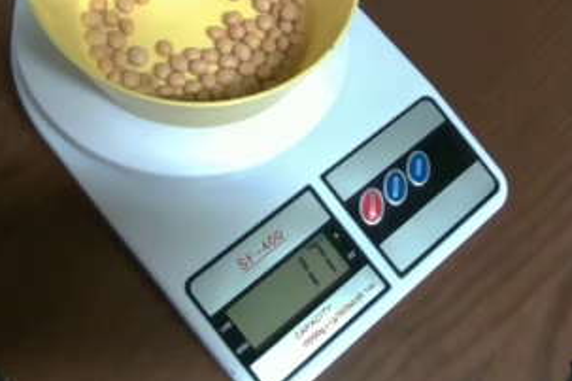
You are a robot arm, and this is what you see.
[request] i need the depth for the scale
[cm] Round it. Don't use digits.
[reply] twenty-six centimetres
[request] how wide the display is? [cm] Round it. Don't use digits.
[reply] two centimetres
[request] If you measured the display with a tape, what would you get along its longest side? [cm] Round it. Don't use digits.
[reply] five centimetres
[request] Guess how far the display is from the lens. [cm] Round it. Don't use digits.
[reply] twenty-five centimetres
